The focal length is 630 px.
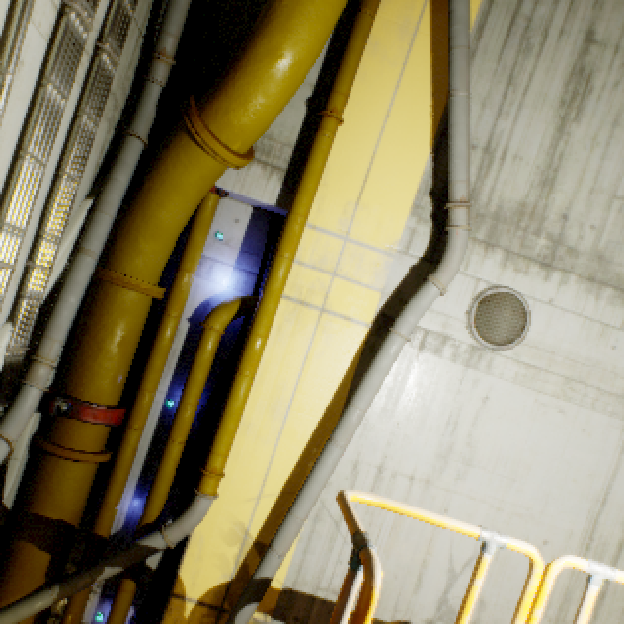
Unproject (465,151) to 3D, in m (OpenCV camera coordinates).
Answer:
(1.77, -1.83, 7.55)

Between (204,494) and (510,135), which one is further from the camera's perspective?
(510,135)

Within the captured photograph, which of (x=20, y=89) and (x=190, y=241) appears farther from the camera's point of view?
(x=190, y=241)

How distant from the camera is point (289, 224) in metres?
7.62

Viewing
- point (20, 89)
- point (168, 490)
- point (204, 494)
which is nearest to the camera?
point (20, 89)

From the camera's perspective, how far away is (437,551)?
8.02 meters

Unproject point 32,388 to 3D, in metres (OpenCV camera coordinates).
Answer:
(-2.89, 0.80, 6.45)

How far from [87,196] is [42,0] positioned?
253 cm

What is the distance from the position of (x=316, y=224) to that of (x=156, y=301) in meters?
2.32

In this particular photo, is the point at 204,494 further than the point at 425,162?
No

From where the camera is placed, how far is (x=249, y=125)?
7.11 m

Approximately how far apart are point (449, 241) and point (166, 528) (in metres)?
4.82

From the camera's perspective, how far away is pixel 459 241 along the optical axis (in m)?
7.54

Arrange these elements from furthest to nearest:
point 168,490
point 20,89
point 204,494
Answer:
point 168,490 → point 204,494 → point 20,89

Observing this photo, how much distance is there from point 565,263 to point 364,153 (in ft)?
9.68

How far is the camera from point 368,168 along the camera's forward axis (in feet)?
26.6

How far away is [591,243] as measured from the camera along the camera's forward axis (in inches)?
326

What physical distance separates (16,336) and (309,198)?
359 cm

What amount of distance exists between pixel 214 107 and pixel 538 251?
438 centimetres

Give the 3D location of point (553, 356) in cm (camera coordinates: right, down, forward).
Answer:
(314, 61, 821)

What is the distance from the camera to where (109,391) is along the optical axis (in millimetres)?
7645

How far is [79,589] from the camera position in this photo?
7.31 meters

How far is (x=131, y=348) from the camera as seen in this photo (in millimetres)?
7773
